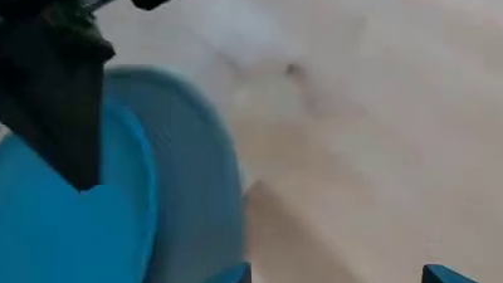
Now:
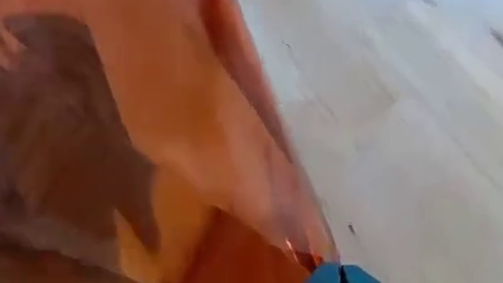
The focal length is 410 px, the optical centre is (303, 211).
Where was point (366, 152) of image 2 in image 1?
[350, 64]
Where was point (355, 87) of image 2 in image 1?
[330, 27]
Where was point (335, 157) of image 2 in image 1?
[332, 76]
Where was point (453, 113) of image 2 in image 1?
[396, 15]
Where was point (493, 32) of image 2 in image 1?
out of view
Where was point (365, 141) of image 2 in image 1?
[347, 58]
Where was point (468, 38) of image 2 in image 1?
out of view
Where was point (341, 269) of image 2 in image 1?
on the gripper
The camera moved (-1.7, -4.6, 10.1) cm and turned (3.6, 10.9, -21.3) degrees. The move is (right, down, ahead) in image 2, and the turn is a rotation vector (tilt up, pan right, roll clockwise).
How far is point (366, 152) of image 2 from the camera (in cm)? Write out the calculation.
Same point in image 1: (350, 64)
Lens distortion: small
With the camera's turn undone = (350, 64) rotated by (-3.6, -10.9, 21.3) degrees = (317, 106)
Disparity in x = 317 - 366 = -49 px
Pixels from centre = 317 - 303 = 14 px
Depth = (focal length × move right - pixels from centre × move ahead) / disparity = (410 × (-1.7) - 14 × 10.1) / (-49) = (-697 - 141.4) / (-49) = -838.4 / (-49) = 17.1 cm
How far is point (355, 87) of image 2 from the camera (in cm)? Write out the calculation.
Same point in image 1: (330, 27)
Lens distortion: small
With the camera's turn undone = (330, 27) rotated by (-3.6, -10.9, 21.3) degrees = (312, 66)
Disparity in x = 312 - 355 = -43 px
Pixels from centre = 312 - 303 = 9 px
Depth = (focal length × move right - pixels from centre × move ahead) / disparity = (410 × (-1.7) - 9 × 10.1) / (-43) = (-697 - 90.9) / (-43) = -787.9 / (-43) = 18.3 cm
